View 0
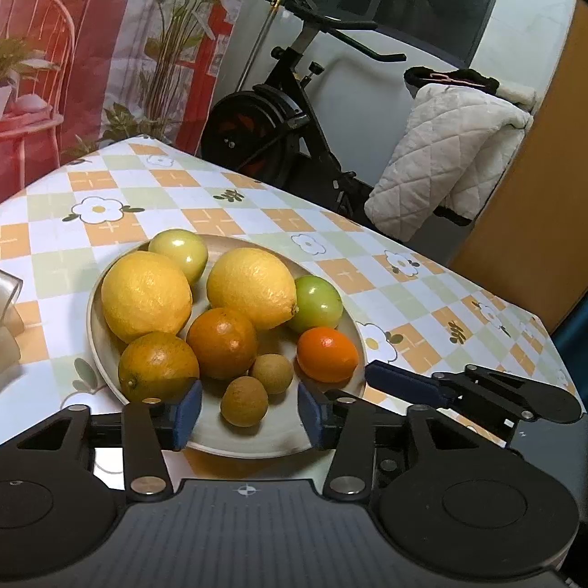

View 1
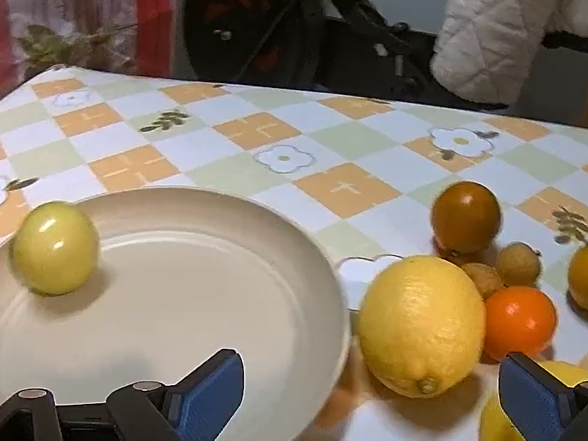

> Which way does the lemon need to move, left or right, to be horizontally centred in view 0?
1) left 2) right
2
